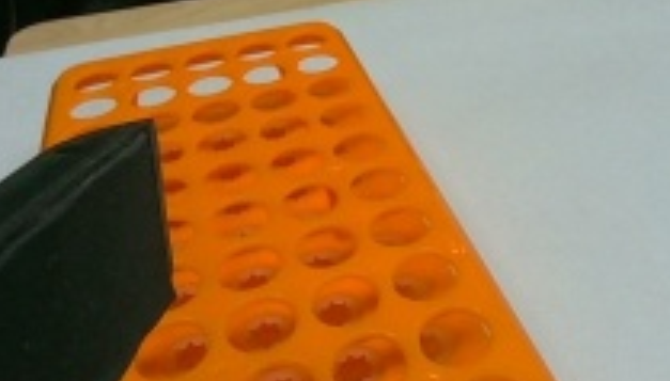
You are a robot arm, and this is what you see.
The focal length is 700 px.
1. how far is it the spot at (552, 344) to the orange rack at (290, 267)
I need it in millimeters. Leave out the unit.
93
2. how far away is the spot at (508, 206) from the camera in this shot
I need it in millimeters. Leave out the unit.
284
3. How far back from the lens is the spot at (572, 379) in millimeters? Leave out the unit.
218
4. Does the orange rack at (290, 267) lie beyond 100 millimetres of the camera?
yes
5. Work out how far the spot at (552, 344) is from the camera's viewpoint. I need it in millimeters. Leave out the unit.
228
